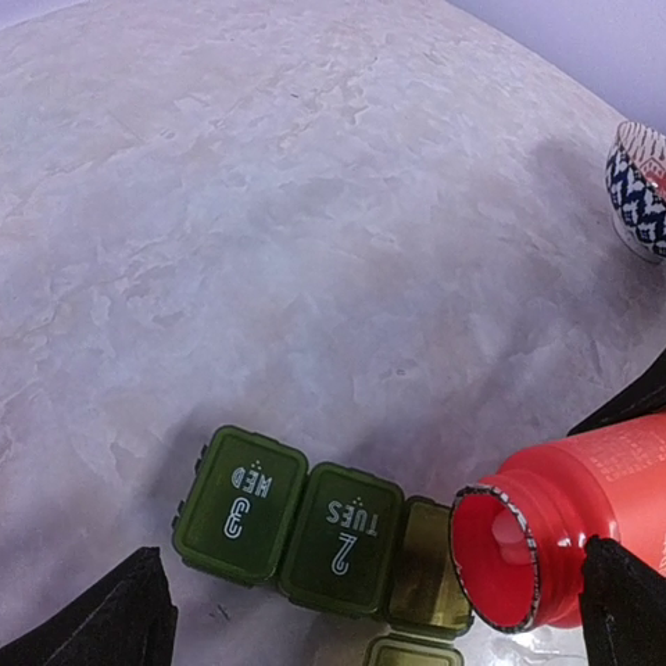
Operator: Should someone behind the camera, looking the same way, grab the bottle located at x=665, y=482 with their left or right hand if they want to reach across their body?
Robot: left
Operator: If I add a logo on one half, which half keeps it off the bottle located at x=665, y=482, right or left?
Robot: left
